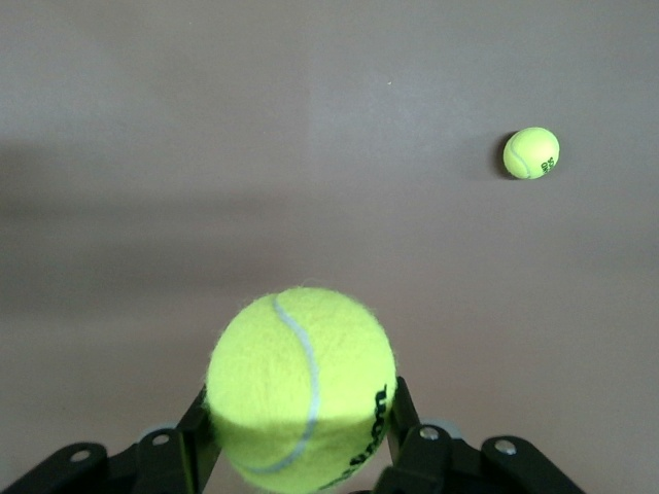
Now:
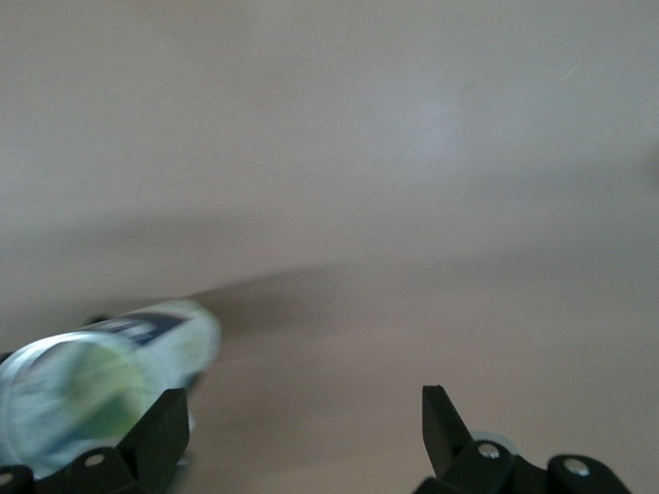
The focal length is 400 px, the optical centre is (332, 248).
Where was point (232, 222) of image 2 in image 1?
[140, 170]
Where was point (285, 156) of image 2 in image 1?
[177, 127]
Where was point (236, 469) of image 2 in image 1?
[141, 345]
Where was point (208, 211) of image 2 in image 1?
[124, 161]
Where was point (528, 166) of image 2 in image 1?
[359, 147]
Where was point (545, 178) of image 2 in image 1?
[372, 157]
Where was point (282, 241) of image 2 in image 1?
[174, 187]
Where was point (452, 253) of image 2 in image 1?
[298, 207]
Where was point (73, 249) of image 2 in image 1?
[34, 179]
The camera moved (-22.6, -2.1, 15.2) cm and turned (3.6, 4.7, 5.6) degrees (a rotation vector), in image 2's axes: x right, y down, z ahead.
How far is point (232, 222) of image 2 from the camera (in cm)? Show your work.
Match in image 1: (140, 170)
Lens distortion: small
With the camera's turn undone = (140, 170) rotated by (-3.6, -4.7, -5.6) degrees = (94, 214)
Parallax in x = 94 - 232 = -138 px
Pixels from centre = 94 - 332 = -238 px
Depth = (focal length × move right - pixels from centre × move ahead) / parallax = (400 × (-22.6) - (-238) × 15.2) / (-138) = (-9040 - (-3617.6)) / (-138) = -5422.4 / (-138) = 39.3 cm
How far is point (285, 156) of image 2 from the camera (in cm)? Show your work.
Match in image 1: (177, 127)
Lens distortion: small
With the camera's turn undone = (177, 127) rotated by (-3.6, -4.7, -5.6) degrees = (131, 168)
Parallax in x = 131 - 285 = -154 px
Pixels from centre = 131 - 332 = -201 px
Depth = (focal length × move right - pixels from centre × move ahead) / parallax = (400 × (-22.6) - (-201) × 15.2) / (-154) = (-9040 - (-3055.2)) / (-154) = -5984.8 / (-154) = 38.9 cm
